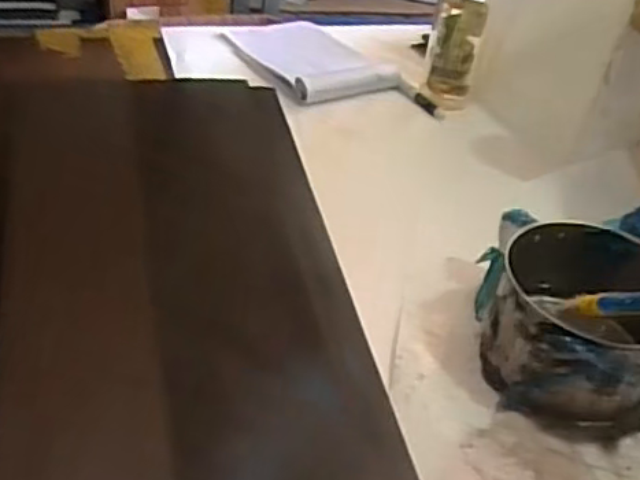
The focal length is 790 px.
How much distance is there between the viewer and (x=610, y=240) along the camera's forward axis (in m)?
0.622

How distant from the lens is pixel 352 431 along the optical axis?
0.542m

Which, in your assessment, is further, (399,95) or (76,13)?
(76,13)

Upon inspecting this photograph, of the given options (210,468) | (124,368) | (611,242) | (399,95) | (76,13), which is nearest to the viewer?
(210,468)

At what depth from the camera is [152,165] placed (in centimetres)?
77.4

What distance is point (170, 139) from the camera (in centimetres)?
81.1

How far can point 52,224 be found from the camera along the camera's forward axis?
68.4 cm

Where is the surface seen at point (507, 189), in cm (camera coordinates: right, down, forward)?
(19.0, -5.1, 80.1)

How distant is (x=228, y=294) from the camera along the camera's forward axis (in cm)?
64.3

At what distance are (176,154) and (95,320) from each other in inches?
9.71

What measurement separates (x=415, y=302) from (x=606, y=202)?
0.790 feet

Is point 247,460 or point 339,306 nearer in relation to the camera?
point 247,460

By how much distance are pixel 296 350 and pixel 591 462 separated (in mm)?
222

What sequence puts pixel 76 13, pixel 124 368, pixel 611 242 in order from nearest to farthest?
1. pixel 124 368
2. pixel 611 242
3. pixel 76 13

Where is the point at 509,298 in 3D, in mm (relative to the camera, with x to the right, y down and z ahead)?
(136, 42, 567)

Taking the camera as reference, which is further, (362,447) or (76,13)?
(76,13)

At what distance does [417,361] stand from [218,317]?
158 millimetres

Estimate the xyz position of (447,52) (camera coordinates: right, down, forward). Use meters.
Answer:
(0.146, -0.215, 0.911)

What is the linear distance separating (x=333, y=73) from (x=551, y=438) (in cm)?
51.2

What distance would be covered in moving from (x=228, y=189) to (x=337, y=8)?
1.171 m

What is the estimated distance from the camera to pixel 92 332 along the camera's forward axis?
1.918 ft

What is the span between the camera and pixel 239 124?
33.43 inches

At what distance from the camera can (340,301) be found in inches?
25.60
